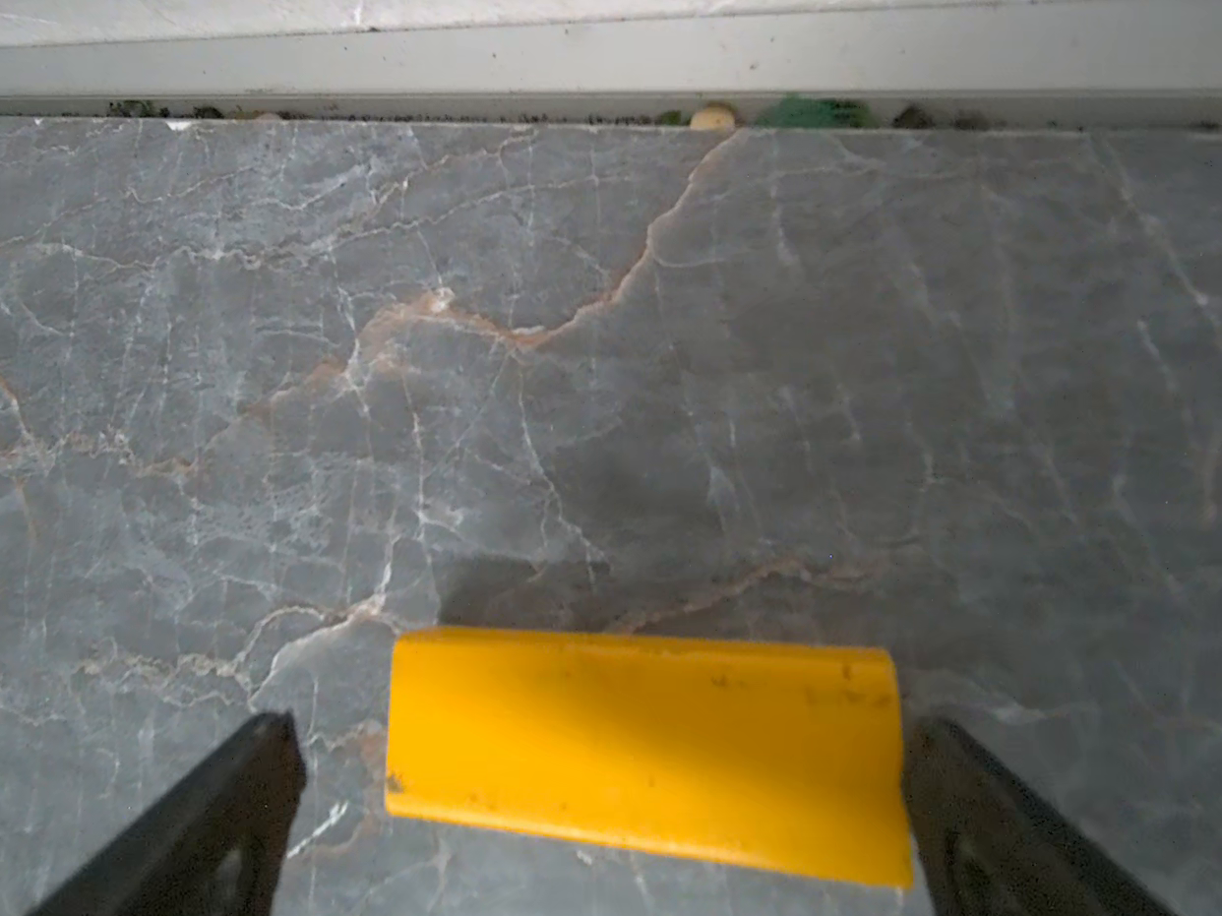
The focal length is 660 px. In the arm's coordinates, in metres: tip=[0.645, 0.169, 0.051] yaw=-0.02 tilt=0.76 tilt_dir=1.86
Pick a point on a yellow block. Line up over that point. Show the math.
Yellow block: at (688, 749)
Where the gripper would land: (642, 722)
Gap right in the image ≈ 0.008 m
Gap up in the image ≈ -0.003 m
Image right, in the arm's axes = (cos(yaw), sin(yaw)) = (cos(-0.02), sin(-0.02)) = (1.000, -0.020)
Image up, in the arm's axes = (-sin(yaw), cos(yaw)) = (0.020, 1.000)
Move = gap right · image right + gap up · image up = 0.008 · (1.000, -0.020) + (-0.003) · (0.020, 1.000) = (0.008, -0.003) m
Goal = tip + move = (0.645, 0.169) + (0.008, -0.003) = (0.653, 0.166) m
Distance to move = √(0.008² + (-0.003)²) = 0.009 m
Already lined up (within 0.02 m)? 0.009 < 0.02, so yes
